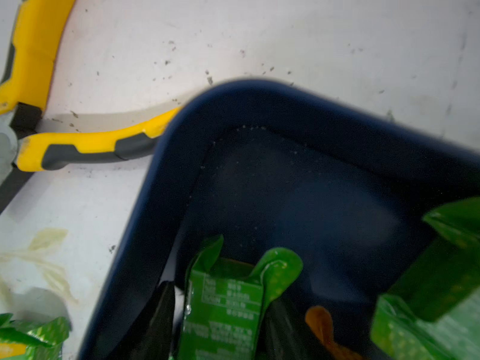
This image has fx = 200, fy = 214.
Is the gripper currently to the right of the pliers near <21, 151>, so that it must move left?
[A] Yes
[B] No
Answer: A
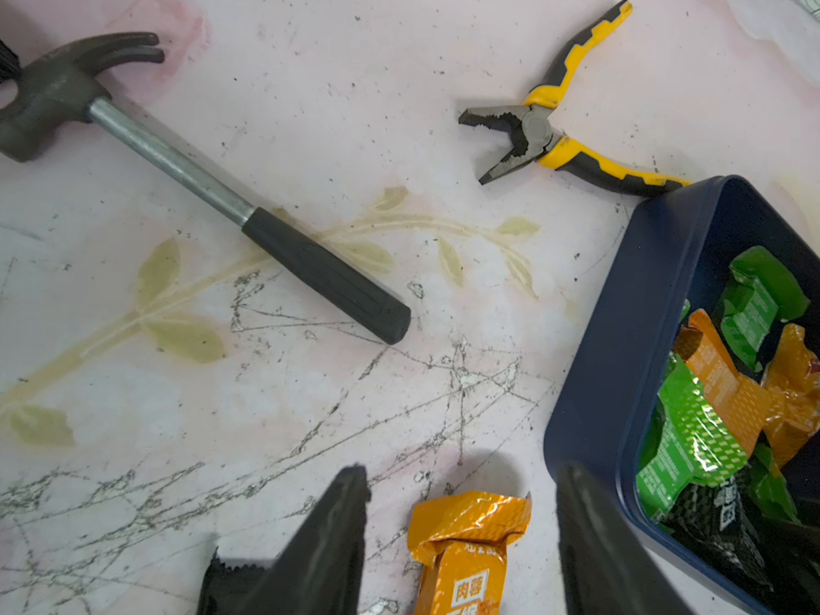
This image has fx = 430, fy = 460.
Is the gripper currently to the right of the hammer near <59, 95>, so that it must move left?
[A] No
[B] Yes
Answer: B
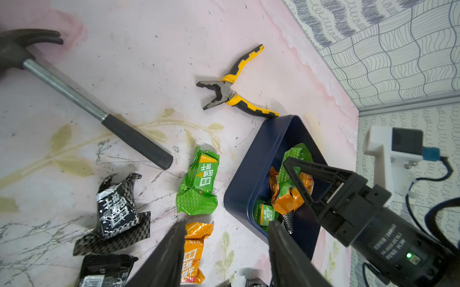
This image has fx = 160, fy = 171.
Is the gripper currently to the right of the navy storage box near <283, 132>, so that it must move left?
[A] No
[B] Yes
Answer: A
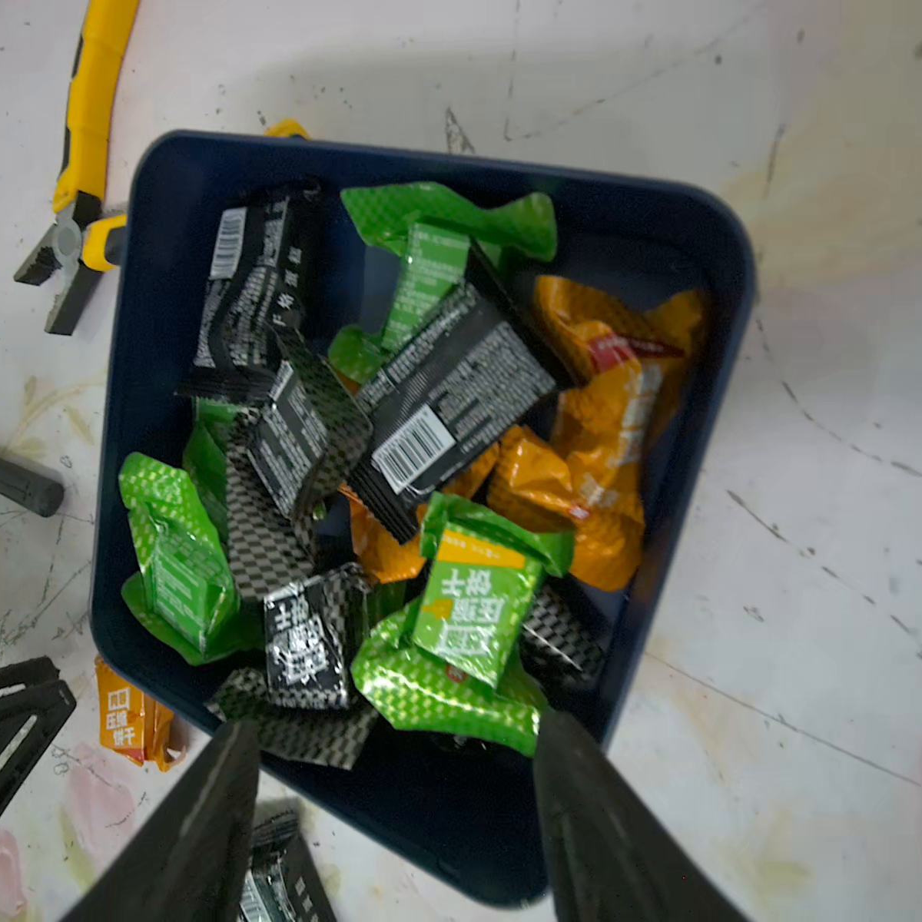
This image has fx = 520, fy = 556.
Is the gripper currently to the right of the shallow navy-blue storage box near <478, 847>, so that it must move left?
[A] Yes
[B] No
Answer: B
